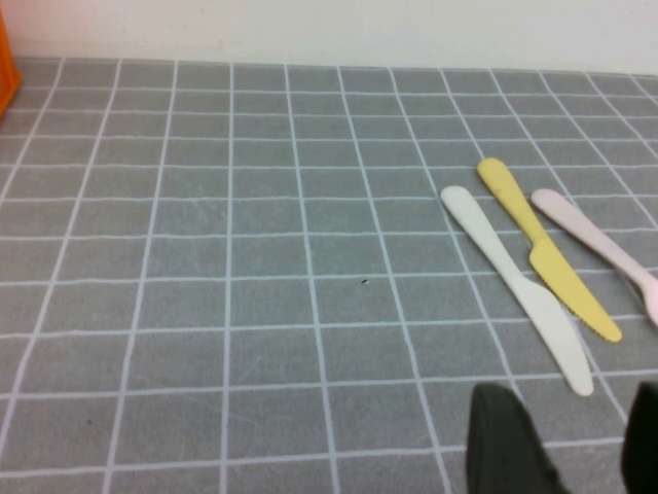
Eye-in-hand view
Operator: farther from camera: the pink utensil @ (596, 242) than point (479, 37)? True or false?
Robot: false
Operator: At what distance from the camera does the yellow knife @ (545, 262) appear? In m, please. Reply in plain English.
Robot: Roughly 0.382 meters from the viewpoint.
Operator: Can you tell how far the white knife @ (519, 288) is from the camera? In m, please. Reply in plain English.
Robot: 0.363 meters from the camera.
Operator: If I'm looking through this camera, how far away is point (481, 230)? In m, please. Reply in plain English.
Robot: 0.396 meters or so.
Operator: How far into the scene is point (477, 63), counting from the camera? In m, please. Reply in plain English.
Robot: Approximately 0.577 meters.
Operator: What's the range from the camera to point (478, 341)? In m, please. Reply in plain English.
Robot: Depth: 0.336 meters.
